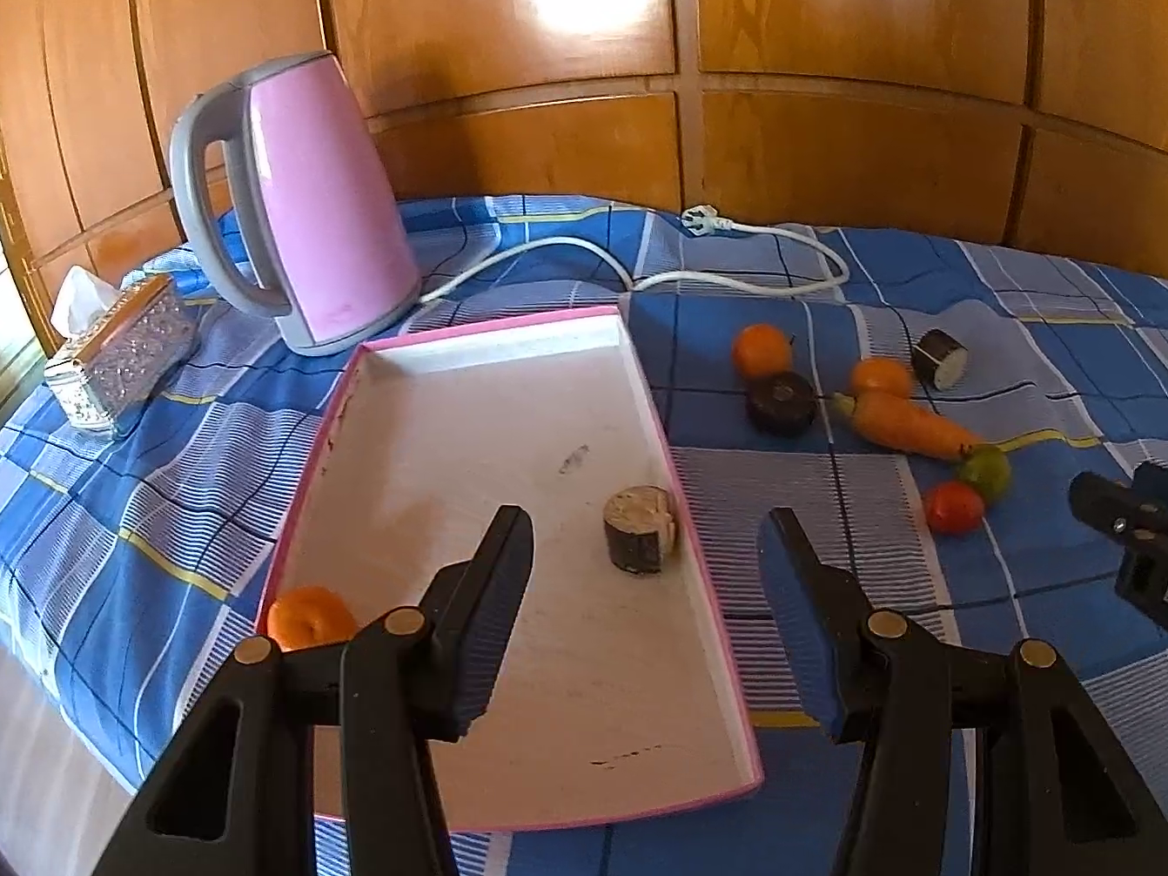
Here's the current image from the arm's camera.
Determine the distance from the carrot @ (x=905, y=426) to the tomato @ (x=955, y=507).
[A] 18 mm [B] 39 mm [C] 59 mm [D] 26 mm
C
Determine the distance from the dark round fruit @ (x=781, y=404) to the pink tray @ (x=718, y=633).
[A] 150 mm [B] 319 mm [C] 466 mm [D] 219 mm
A
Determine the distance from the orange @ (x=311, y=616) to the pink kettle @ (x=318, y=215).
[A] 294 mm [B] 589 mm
A
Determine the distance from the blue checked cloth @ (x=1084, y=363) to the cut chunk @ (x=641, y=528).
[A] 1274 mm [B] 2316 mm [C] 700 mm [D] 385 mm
D
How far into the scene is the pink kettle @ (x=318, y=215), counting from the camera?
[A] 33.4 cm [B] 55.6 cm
A
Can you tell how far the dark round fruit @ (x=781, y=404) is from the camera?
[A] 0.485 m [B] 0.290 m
B
